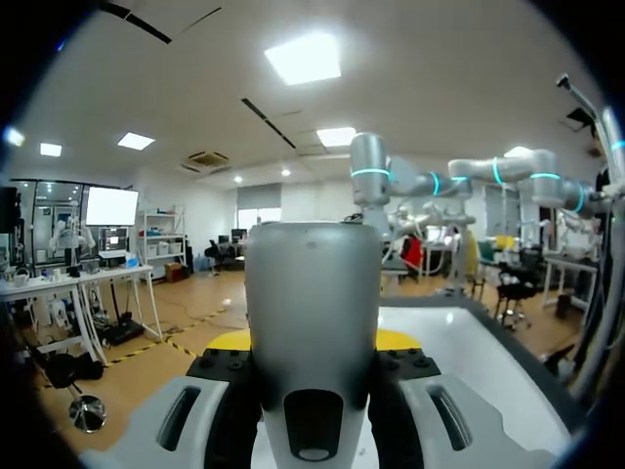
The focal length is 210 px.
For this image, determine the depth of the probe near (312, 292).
68 mm

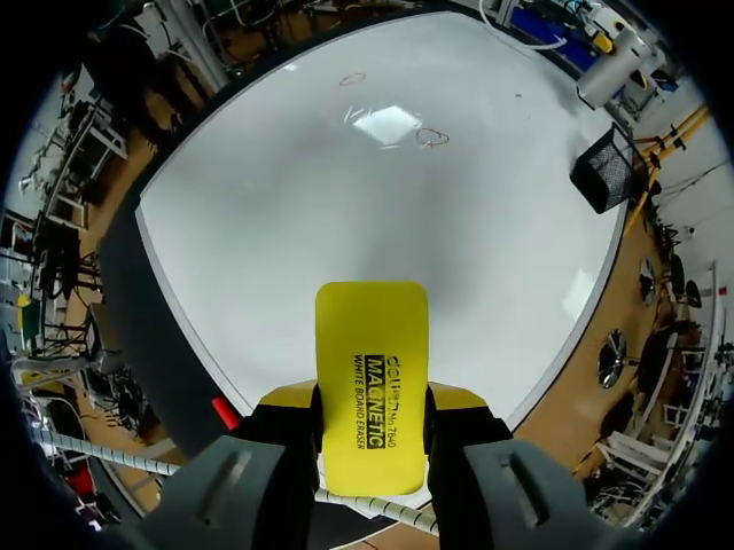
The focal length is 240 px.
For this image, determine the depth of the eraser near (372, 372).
95 mm

